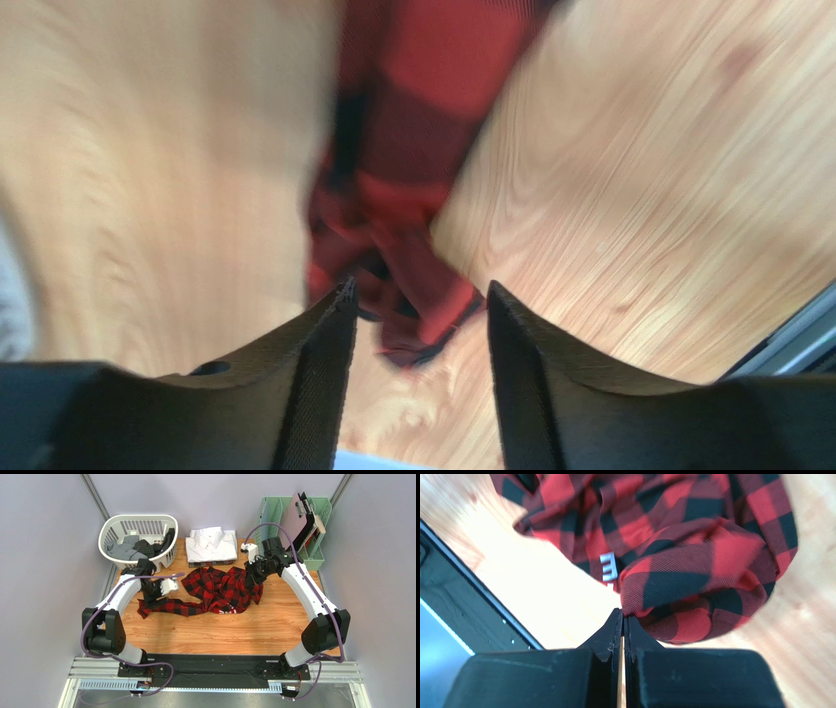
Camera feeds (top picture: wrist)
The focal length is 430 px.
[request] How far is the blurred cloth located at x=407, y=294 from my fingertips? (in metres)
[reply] approximately 0.05 m
